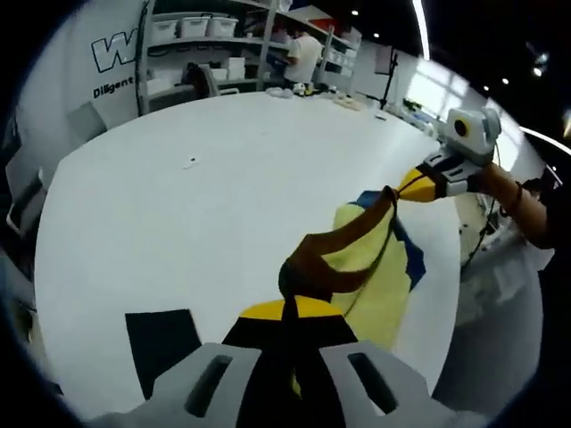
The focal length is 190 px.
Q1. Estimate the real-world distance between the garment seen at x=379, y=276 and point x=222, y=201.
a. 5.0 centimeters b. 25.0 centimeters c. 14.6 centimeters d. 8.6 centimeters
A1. b.

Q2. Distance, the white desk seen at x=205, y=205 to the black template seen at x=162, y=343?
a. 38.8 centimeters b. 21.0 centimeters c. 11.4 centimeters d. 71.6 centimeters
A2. b.

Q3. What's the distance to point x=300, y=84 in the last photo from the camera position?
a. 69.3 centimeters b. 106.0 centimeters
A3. b.

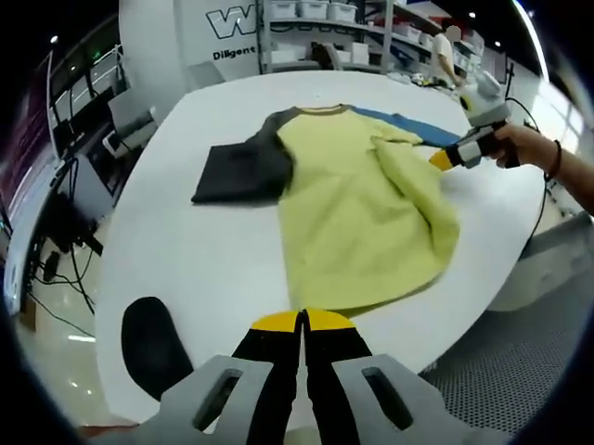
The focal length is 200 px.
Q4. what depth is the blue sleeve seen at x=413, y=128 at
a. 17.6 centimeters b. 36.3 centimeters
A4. b.

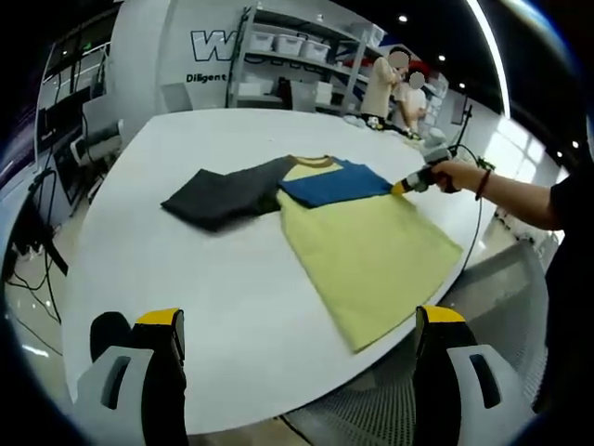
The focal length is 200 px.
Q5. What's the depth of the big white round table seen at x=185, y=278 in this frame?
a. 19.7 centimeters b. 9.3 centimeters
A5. a.

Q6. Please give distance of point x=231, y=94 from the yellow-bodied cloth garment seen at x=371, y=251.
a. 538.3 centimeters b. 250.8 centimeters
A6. b.

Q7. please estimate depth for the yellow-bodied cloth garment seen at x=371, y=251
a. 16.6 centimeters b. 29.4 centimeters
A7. b.

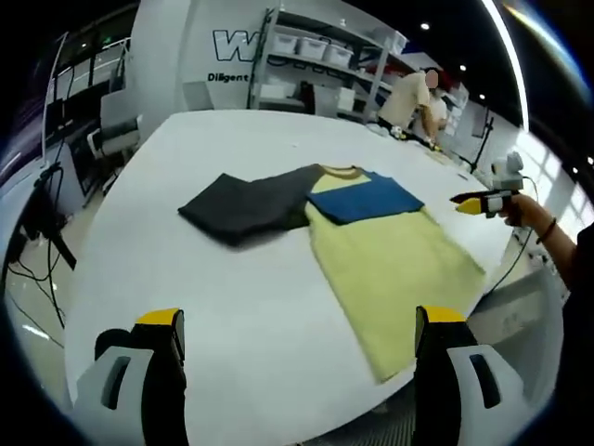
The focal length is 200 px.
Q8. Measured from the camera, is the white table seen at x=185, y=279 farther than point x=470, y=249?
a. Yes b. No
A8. b.

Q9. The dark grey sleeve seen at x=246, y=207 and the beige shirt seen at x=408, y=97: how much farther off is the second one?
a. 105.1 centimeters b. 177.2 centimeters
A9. a.

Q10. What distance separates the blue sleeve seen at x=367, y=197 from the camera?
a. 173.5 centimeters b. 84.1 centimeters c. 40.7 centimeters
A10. c.

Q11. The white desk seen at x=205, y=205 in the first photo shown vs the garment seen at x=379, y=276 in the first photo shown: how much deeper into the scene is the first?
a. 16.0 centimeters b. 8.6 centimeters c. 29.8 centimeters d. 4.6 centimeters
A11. b.

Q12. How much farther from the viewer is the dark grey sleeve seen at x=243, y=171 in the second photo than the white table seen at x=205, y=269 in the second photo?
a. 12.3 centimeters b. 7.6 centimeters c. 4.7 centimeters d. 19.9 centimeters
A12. b.

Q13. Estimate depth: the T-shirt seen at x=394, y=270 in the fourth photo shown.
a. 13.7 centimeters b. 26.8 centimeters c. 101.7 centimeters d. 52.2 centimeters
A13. b.

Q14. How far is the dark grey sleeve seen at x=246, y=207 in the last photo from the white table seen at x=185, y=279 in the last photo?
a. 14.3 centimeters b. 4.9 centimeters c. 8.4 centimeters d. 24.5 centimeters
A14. a.

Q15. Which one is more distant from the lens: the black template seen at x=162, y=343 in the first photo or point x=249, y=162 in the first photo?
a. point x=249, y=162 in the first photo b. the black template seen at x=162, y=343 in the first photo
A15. a.

